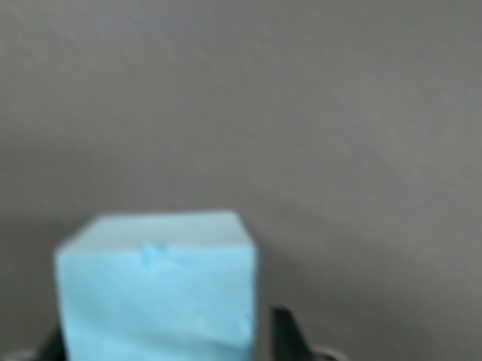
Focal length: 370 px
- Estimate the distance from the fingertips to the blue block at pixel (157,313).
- Estimated at 54 mm.
